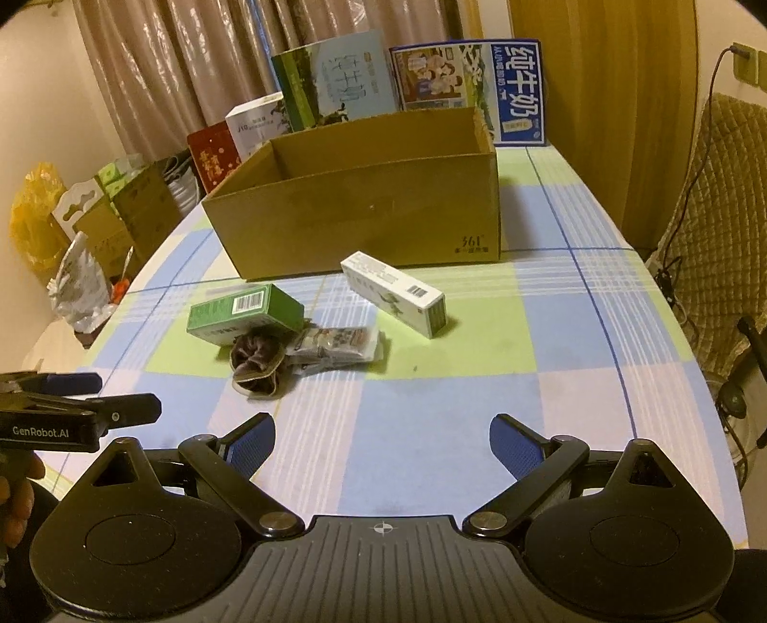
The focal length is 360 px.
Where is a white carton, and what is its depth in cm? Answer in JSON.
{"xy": [393, 292], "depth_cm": 32.2}
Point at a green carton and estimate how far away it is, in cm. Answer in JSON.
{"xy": [244, 310], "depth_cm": 30.1}
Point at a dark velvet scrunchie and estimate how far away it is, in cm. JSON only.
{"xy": [256, 362], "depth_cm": 29.3}
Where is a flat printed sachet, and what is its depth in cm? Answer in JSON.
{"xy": [336, 345], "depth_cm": 30.6}
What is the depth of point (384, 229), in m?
0.367
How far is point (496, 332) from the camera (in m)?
0.312
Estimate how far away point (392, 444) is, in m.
0.257
